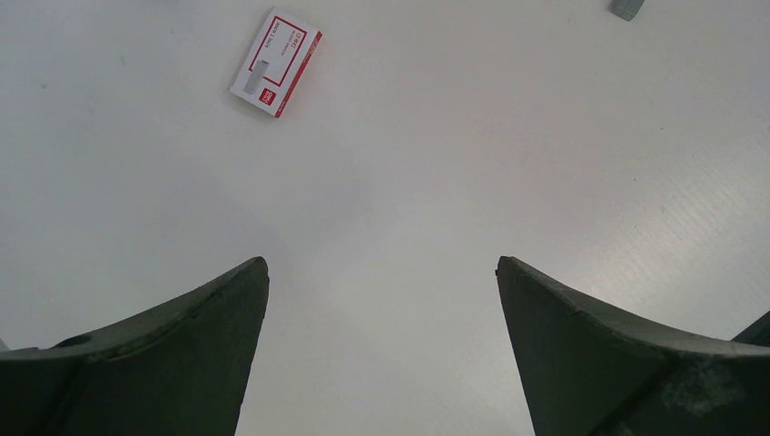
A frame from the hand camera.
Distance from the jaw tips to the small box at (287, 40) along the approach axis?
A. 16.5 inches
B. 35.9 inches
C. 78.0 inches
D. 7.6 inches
D. 7.6 inches
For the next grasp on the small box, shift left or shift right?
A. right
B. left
B. left
